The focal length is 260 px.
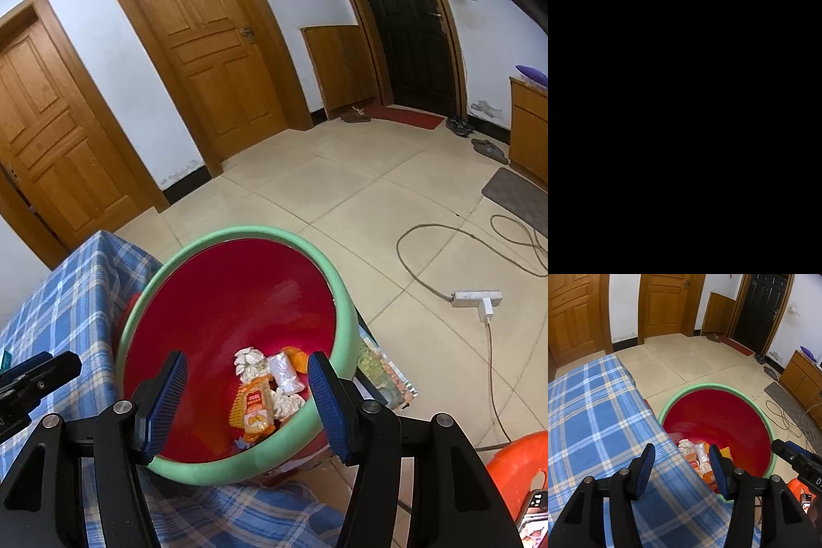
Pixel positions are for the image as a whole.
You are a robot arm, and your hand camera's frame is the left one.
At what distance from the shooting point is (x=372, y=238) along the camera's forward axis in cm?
94.5

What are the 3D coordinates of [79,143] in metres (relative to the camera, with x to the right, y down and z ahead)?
(-1.273, -0.921, 1.223)

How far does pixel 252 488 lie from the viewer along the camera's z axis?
205 mm

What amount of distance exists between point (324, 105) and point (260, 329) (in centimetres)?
219.5

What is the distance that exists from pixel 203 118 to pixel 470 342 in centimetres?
201.9

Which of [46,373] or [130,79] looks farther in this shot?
[130,79]

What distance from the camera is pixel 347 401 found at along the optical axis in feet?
0.26

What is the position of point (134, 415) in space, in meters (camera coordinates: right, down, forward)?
(-0.043, 0.044, 0.064)

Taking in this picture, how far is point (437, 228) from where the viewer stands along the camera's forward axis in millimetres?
880

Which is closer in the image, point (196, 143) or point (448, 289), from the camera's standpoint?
point (448, 289)

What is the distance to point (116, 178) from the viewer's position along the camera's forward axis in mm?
1517

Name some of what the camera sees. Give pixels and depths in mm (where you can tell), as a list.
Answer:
- clear plastic wrapper (284, 373)
- rice cracker packet (255, 407): 331 mm
- orange plastic stool (538, 464)
- orange scrap (295, 354): 402 mm
- phone (541, 512)

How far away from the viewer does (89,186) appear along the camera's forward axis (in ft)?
4.73

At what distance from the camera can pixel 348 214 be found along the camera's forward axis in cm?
107.4

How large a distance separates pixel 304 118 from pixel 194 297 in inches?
80.51

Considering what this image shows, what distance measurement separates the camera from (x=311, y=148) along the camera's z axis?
1.63m

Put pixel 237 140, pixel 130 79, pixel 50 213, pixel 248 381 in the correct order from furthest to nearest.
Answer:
pixel 237 140
pixel 50 213
pixel 130 79
pixel 248 381

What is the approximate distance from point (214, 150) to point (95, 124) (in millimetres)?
931
